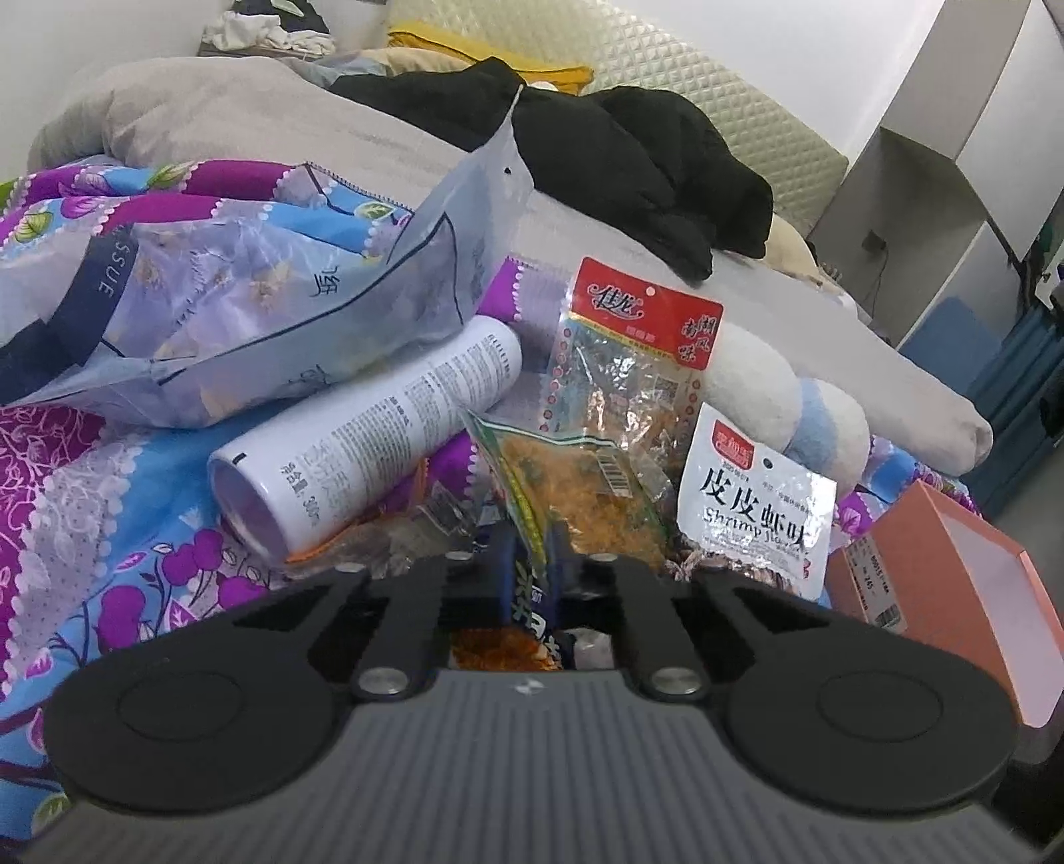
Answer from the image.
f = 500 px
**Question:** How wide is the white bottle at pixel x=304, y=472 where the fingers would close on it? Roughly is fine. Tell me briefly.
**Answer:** The white bottle at pixel x=304, y=472 has a width of 50 millimeters.

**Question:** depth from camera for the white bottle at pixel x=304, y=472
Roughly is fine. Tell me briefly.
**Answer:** The camera is separated from the white bottle at pixel x=304, y=472 by 175 millimeters.

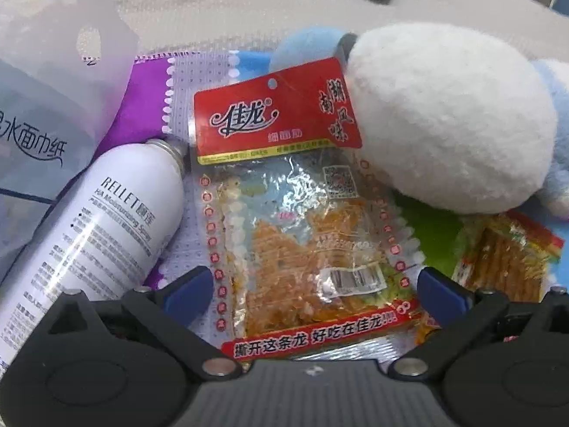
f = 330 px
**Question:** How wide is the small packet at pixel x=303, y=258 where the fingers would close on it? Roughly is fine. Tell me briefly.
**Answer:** The small packet at pixel x=303, y=258 has a width of 91 millimeters.

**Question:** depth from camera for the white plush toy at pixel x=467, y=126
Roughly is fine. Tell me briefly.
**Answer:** The camera is separated from the white plush toy at pixel x=467, y=126 by 113 millimeters.

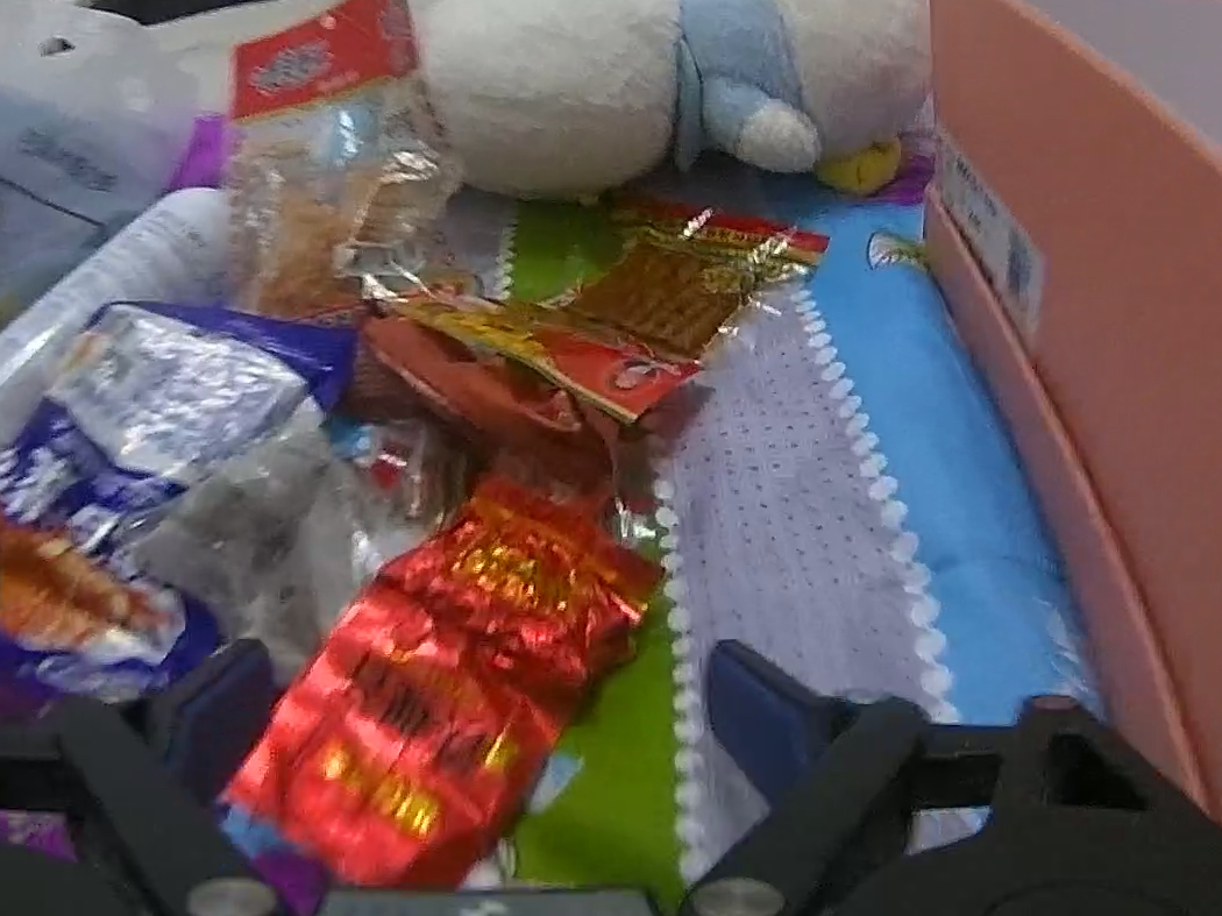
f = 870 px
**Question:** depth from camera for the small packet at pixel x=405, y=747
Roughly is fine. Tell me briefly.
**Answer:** The camera is separated from the small packet at pixel x=405, y=747 by 175 millimeters.

